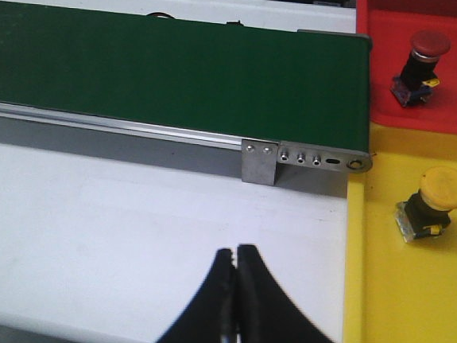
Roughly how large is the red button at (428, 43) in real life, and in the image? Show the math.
Real size ≈ 3.7 cm
Opposite edges: (411, 43), (450, 43)
Size in the image = 450 − 411 = 39 px
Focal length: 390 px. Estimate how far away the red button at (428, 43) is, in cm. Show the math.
Distance from the camera = focal length × real size / size in the image = 390 × 3.7 / 39 = 37.0 cm
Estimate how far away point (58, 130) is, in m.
0.446
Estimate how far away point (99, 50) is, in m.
0.412
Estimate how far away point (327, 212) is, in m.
0.380
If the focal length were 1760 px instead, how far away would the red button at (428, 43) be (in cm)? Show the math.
Distance from the camera = focal length × real size / size in the image = 1760 × 3.7 / 39 = 167.0 cm
